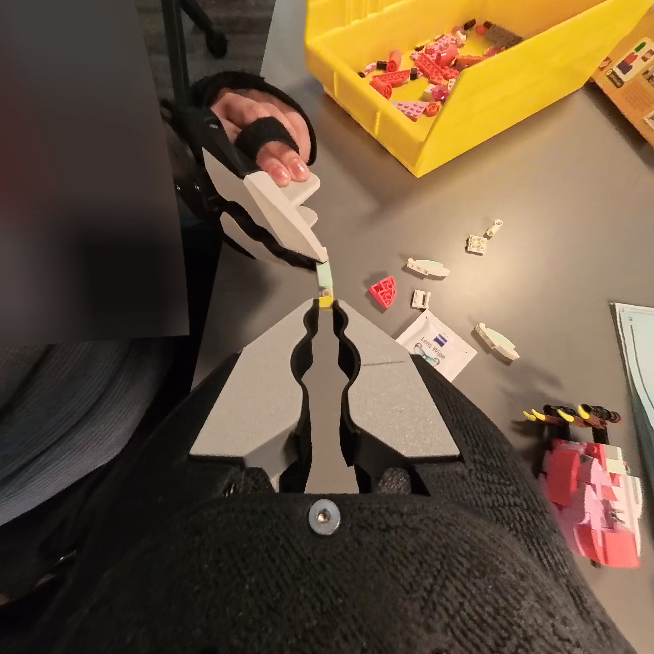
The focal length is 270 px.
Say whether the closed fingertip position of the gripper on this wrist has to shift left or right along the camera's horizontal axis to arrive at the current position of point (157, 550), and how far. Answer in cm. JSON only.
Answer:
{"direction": "left", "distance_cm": 2.8}

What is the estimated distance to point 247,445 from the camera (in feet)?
0.22

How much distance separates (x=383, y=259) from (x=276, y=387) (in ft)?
0.70

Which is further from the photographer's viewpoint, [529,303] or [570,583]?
[529,303]

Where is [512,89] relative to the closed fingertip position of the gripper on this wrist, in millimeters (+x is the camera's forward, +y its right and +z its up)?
(100, 171, 205)

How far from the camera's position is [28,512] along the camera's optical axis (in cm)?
25.6

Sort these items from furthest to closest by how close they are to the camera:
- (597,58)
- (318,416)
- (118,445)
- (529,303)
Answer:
(597,58), (118,445), (529,303), (318,416)

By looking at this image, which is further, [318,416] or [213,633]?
[318,416]

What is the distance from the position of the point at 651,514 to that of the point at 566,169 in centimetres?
32.1

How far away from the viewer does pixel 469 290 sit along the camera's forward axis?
0.827 ft

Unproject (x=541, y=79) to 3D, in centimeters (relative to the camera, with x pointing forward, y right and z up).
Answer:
(26.9, 21.0, 24.2)

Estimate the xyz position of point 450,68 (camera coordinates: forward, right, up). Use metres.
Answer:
(0.359, 0.161, 0.338)

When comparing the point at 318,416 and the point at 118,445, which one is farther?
the point at 118,445

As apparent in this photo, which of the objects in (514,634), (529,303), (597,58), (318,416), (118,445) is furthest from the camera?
(597,58)

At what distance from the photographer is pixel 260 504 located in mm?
52

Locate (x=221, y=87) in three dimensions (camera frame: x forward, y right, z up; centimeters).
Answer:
(19.7, -7.6, 17.2)

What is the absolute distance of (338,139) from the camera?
0.32 m

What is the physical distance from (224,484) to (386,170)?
13.18 inches

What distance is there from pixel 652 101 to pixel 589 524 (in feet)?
1.40

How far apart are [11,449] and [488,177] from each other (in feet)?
1.63

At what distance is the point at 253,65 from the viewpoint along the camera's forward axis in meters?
1.50

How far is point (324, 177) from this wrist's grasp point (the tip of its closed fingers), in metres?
0.21

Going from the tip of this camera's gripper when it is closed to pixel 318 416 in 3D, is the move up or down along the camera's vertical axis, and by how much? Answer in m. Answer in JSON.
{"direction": "down", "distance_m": 0.084}

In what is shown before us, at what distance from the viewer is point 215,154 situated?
0.16 meters

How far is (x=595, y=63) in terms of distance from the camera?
0.31 meters

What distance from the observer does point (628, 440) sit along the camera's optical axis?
20.6 centimetres

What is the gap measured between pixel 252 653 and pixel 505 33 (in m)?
0.60
